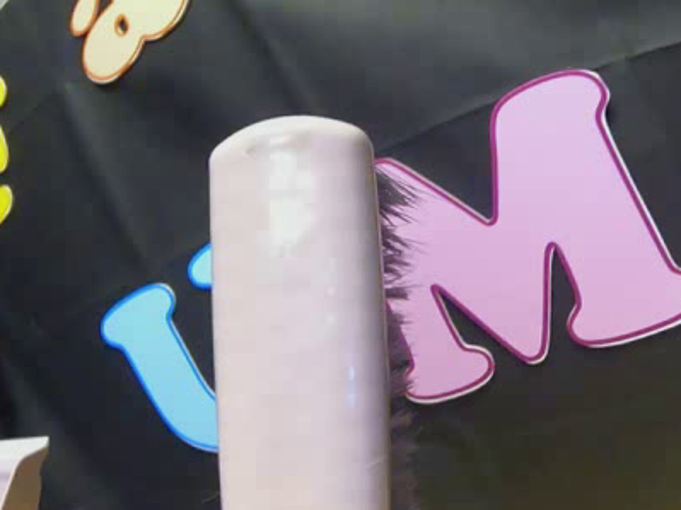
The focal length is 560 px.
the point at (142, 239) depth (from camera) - 0.804 meters
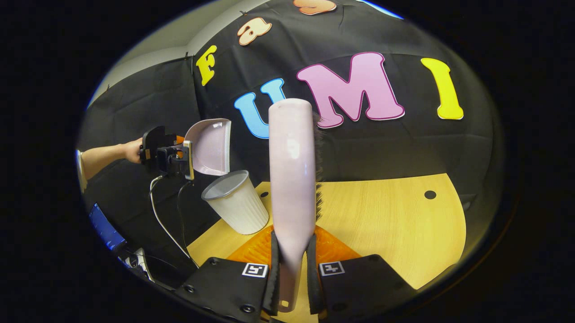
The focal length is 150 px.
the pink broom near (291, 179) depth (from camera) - 0.102 meters
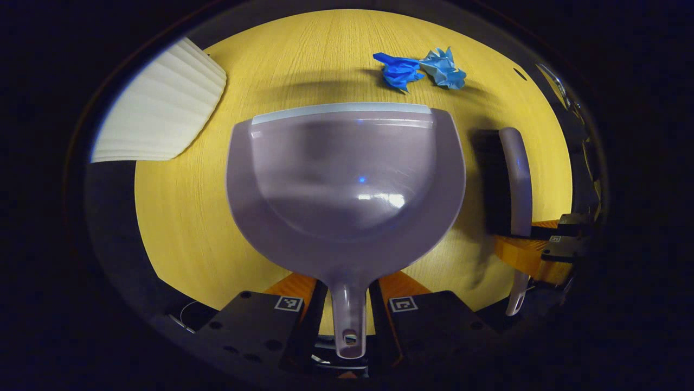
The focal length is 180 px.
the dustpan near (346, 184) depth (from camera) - 0.155 meters
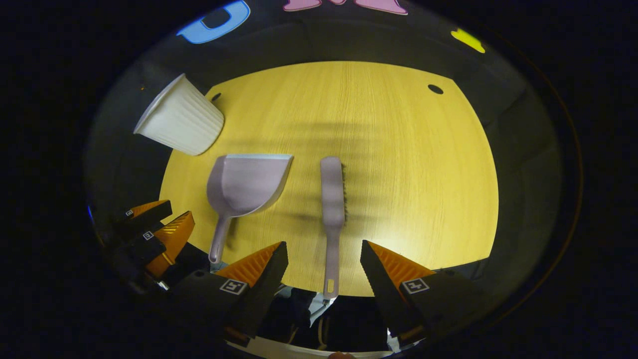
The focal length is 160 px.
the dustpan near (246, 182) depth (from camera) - 0.309 meters
